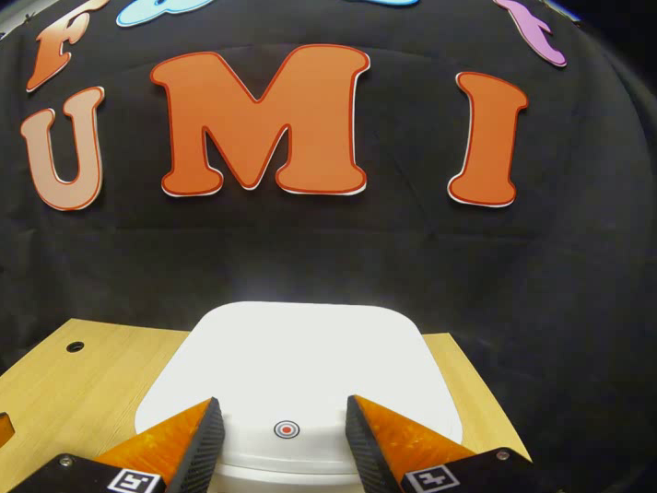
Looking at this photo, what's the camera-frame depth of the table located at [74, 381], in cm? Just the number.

38.3

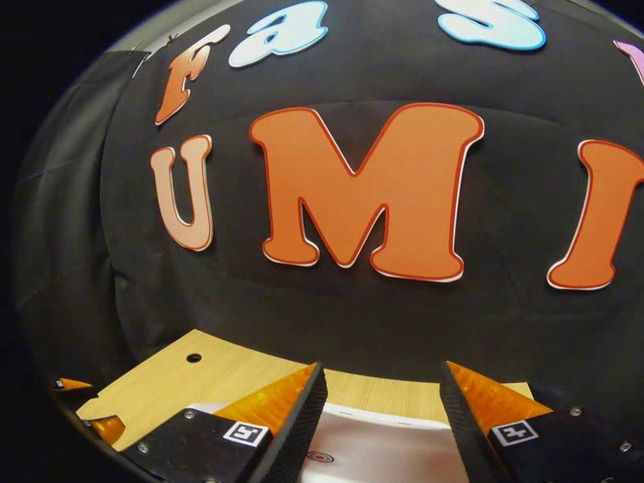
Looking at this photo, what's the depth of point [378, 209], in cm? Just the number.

35.3

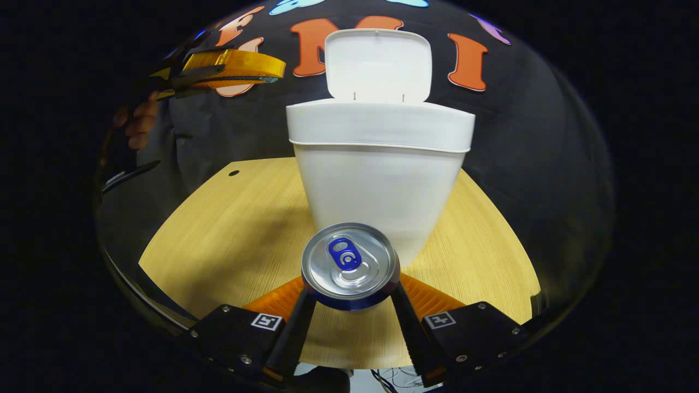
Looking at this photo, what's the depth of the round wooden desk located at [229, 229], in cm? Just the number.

35.2

